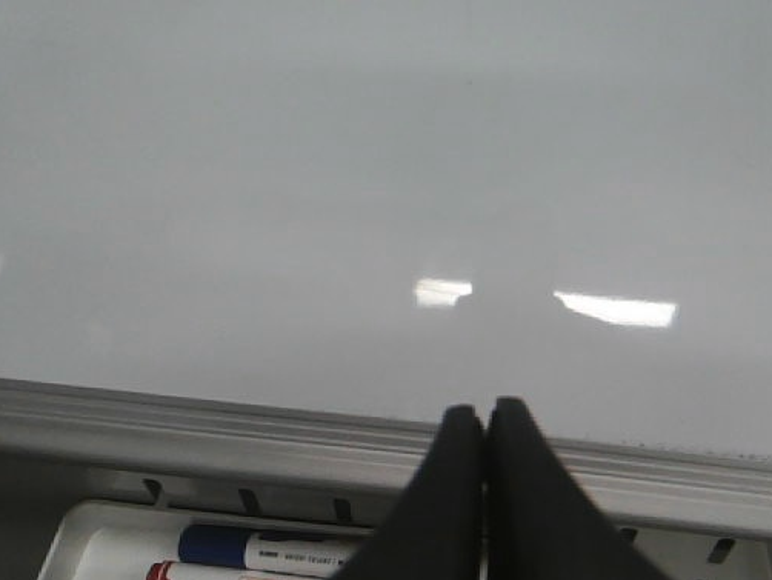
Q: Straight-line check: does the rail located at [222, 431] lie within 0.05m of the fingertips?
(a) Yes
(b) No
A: (b)
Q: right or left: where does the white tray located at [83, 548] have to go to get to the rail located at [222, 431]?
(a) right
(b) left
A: (a)
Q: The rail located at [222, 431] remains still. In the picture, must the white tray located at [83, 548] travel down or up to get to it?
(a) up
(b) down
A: (a)
